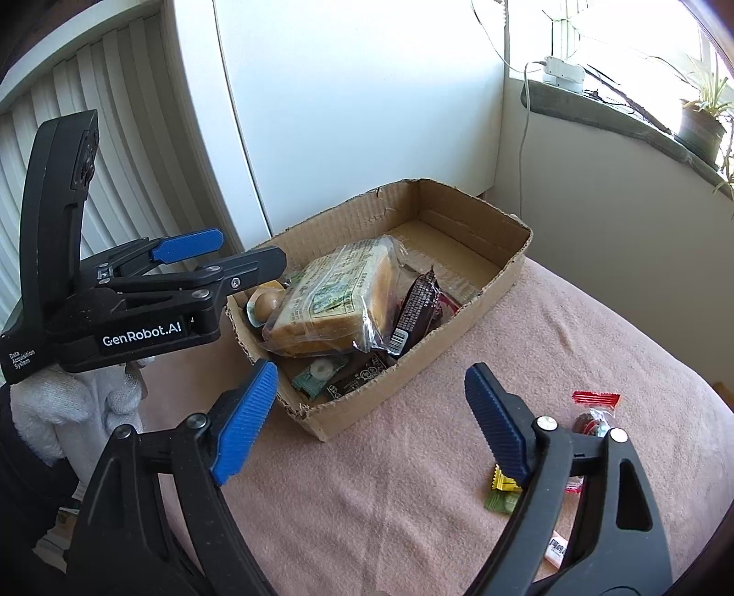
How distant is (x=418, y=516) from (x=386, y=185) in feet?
1.053

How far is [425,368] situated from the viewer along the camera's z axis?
0.718 feet

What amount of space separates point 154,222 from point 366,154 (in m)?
0.325

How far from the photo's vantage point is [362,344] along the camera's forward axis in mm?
170

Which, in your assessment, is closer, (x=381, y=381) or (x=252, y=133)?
(x=381, y=381)

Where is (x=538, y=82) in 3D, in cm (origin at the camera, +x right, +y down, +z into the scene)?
(38.6, -46.9, 42.2)

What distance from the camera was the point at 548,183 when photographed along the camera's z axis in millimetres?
545

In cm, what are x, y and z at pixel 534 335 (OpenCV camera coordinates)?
(15.3, 4.2, 22.6)

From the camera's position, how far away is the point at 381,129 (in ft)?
1.173

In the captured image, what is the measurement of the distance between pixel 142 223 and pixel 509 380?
48.0 cm

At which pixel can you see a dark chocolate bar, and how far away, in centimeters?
(418, 306), 18.8 centimeters

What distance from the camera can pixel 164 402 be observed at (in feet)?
0.663

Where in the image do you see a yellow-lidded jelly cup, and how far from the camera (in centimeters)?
(266, 302), 22.8 centimeters

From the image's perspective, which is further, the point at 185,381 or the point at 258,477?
the point at 185,381

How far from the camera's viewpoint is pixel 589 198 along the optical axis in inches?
18.77

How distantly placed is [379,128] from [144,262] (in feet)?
1.113

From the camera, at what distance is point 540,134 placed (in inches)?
19.45

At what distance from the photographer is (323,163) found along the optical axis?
327 millimetres

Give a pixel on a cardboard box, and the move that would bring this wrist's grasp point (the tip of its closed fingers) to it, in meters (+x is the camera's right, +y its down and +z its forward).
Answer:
(505, 274), offset (0.109, -0.048, 0.079)

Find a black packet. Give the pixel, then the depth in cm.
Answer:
(363,372), 20.3 cm

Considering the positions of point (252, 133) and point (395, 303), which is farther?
point (252, 133)
